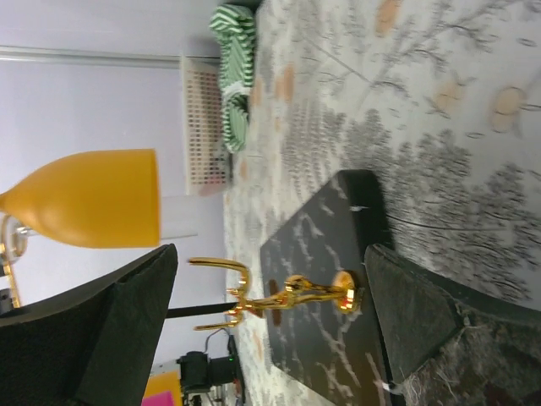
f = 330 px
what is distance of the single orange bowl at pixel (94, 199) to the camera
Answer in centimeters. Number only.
23.5
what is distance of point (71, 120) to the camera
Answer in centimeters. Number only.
89.4
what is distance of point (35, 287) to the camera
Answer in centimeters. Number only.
95.1
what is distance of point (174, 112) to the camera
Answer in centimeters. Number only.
95.6
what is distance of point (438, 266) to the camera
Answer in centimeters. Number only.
14.6
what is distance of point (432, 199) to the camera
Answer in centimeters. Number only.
14.7
